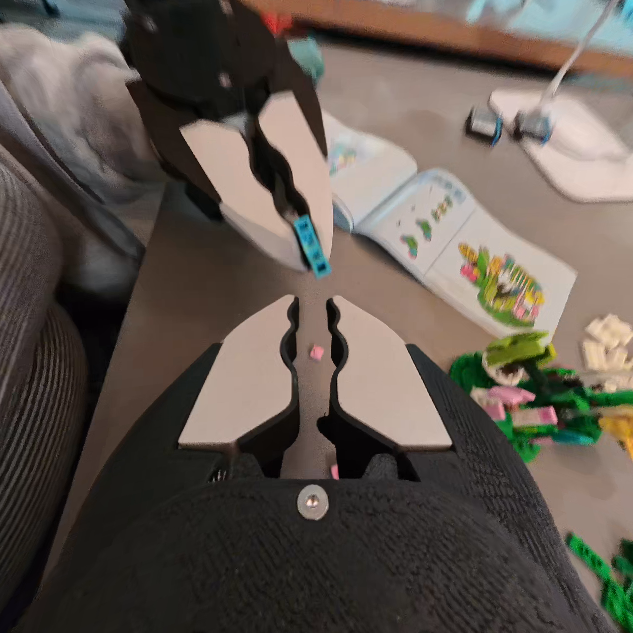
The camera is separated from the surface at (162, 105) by 13.2 cm.
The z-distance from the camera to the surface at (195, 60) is 13.3 cm.
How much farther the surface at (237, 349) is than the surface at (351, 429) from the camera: 2.3 cm.
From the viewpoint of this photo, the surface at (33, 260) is 14.5 cm away.
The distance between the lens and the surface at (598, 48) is 43.1 cm.
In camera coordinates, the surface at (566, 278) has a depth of 26.2 cm.
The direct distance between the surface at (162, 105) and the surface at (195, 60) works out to 2.8 cm.
